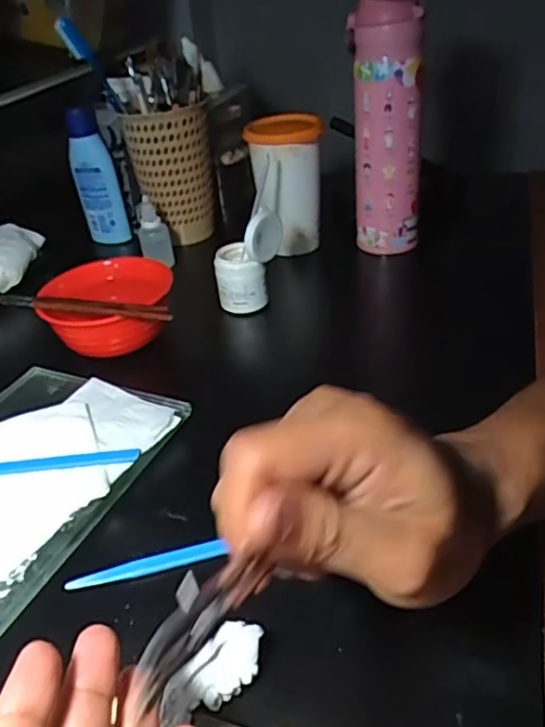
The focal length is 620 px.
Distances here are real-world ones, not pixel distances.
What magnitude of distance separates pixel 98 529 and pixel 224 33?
927 millimetres

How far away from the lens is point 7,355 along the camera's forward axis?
62.5 centimetres

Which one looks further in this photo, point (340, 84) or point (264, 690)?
point (340, 84)

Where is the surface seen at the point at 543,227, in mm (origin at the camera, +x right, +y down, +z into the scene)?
(323, -163, 743)

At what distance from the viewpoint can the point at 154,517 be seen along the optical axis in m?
0.37

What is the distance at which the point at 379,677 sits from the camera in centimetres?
27.6

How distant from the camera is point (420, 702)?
26.7cm

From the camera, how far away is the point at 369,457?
0.21 metres

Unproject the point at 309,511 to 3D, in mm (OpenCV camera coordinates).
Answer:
(12, 48, 201)

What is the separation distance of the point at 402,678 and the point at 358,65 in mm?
463

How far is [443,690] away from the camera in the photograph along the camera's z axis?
0.27m

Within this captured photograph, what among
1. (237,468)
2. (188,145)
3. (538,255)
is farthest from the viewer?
(538,255)

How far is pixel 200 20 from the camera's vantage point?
1.10 m

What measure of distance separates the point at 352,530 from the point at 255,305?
0.36 m

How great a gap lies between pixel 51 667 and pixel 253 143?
0.49m

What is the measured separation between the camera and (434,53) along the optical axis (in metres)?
0.76

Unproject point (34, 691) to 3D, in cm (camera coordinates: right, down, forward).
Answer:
(-6.9, 9.5, 18.2)

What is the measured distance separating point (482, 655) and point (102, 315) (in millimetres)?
339

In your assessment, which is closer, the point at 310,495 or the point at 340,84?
the point at 310,495

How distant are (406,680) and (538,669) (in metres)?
0.06

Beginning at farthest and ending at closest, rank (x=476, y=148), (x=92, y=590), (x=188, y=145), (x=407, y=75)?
(x=476, y=148) > (x=188, y=145) > (x=407, y=75) > (x=92, y=590)

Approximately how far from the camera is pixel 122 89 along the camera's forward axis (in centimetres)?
67.6

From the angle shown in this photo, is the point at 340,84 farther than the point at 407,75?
Yes
